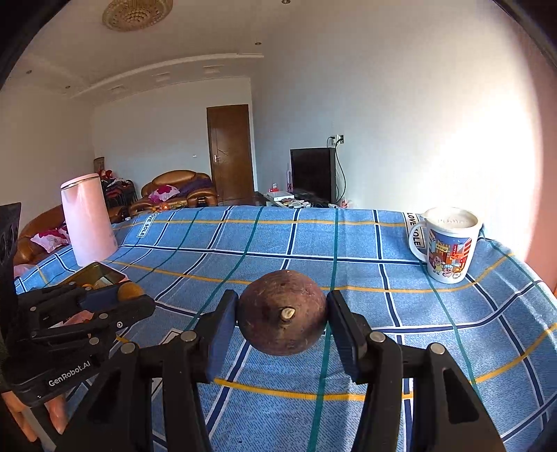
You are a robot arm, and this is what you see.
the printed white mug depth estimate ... 21.4 centimeters.
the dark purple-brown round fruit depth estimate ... 9.0 centimeters.
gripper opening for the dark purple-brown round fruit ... 4.5 centimeters.
